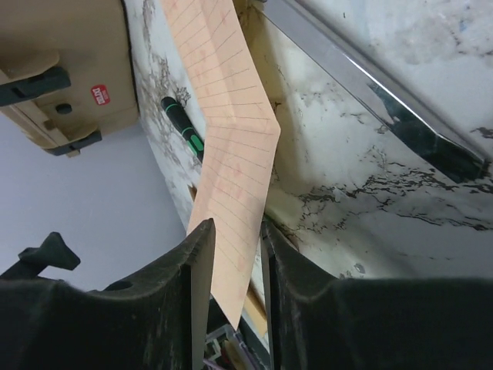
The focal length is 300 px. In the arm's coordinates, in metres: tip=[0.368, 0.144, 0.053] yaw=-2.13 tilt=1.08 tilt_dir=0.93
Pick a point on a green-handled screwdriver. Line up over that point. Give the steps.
Green-handled screwdriver: pixel (175, 112)
Spot straight below the gripper: (302, 198)
Error right in the image ≈ -0.192 m
Error up in the image ≈ -0.046 m (measured in the arm's xy plane; from this camera angle, the point appears above the landing spot)
Image right, in the arm's axes = (cos(yaw), sin(yaw)) = (cos(-2.13), sin(-2.13)) = (-0.531, -0.848)
Image up, in the arm's axes = (-sin(yaw), cos(yaw)) = (0.848, -0.531)
Move = error right · image right + error up · image up = -0.192 · (-0.531, -0.848) + (-0.046) · (0.848, -0.531) = (0.063, 0.187) m
Goal = tip + move = (0.368, 0.144) + (0.063, 0.187) = (0.431, 0.331) m
Length of the move = √(0.063² + 0.187²) = 0.197 m
Lined up before moving (within 0.02 m)? 0.197 ≥ 0.02, so no
